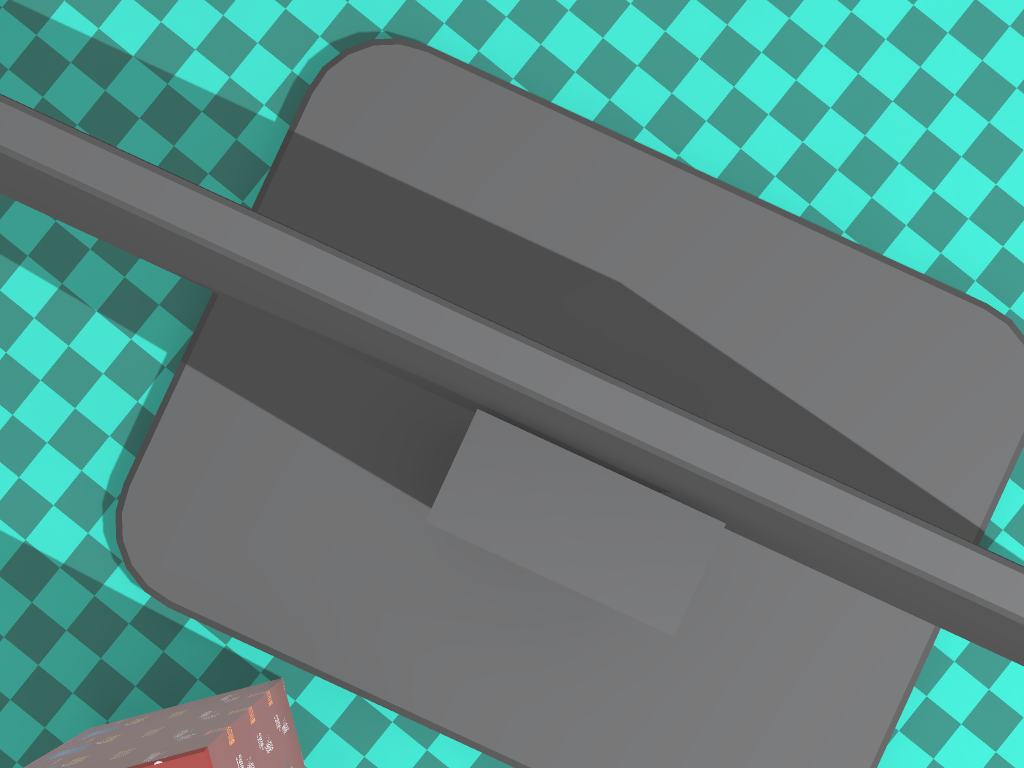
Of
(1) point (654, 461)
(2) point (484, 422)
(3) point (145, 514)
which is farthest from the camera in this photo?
(3) point (145, 514)

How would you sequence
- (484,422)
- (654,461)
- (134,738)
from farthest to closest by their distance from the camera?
(134,738), (484,422), (654,461)

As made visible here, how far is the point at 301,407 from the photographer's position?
39.98 inches

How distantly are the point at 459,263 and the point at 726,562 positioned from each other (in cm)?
11.0

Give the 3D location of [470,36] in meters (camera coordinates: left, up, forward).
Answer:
(0.012, 0.096, 1.029)

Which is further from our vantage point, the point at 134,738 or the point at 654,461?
the point at 134,738

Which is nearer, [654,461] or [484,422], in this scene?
[654,461]

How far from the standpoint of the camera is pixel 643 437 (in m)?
0.57

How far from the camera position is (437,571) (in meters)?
1.01

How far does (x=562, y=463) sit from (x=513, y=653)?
0.28 m

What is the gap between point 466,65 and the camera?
102.0 centimetres

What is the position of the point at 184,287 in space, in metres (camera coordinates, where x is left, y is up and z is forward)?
(0.091, 0.027, 1.026)

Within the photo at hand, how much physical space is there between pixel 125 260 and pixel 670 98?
0.16m

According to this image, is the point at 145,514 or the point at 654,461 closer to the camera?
the point at 654,461

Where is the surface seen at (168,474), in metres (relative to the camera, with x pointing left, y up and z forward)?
(0.094, -0.025, 1.015)

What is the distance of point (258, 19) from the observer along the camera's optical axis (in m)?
1.03

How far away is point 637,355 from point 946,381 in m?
0.09

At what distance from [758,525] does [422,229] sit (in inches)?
12.83

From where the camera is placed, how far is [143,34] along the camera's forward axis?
102.8cm

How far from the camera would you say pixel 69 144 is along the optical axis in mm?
568

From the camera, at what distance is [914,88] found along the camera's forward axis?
3.377 ft

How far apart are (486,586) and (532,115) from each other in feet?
0.43

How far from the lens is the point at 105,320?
3.365ft
